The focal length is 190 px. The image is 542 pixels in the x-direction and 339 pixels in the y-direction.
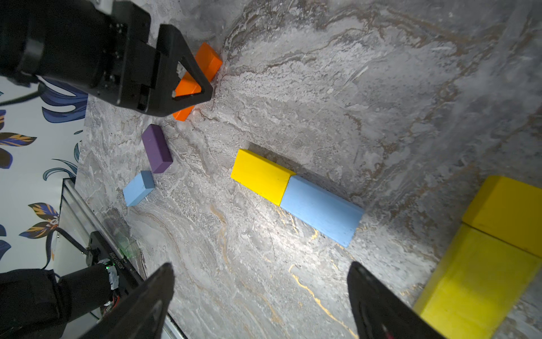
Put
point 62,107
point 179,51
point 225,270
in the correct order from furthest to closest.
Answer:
point 62,107 > point 225,270 > point 179,51

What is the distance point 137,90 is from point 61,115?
1.512ft

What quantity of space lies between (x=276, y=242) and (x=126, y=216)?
0.939 feet

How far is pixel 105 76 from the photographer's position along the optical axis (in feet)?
0.501

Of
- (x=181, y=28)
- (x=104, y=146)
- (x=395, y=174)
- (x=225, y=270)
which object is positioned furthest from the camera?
(x=104, y=146)

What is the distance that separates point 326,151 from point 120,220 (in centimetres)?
37.0

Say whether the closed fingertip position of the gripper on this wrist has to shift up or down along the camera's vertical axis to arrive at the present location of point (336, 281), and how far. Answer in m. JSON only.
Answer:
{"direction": "down", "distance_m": 0.040}

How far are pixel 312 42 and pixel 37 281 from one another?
43.8cm

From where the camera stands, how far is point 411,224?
134mm

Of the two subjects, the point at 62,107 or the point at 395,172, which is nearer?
the point at 395,172

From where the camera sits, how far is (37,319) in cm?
23.9

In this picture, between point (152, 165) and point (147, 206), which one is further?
point (147, 206)

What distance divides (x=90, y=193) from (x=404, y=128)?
0.548 meters

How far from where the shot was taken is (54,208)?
47.7cm

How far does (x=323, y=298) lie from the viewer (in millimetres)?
164

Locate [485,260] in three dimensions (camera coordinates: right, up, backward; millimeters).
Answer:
(124, -49, -106)

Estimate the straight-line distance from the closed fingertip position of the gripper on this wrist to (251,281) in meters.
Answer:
0.123

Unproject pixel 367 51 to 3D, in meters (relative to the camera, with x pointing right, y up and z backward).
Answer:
(0.085, 0.085, -0.152)

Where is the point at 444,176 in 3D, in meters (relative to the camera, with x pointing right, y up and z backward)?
(0.120, -0.007, -0.125)

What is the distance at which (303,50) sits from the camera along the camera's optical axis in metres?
0.178

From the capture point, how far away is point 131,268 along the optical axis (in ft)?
1.043

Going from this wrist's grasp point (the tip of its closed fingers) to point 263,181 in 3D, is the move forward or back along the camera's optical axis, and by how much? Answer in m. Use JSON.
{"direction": "forward", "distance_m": 0.081}

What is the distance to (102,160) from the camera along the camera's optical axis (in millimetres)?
378

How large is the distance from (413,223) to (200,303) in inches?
9.61

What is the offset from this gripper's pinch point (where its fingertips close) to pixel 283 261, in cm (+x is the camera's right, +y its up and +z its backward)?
(2.0, -3.5, -8.7)

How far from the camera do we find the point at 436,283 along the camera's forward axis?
4.65 inches

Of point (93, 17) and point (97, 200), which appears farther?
point (97, 200)
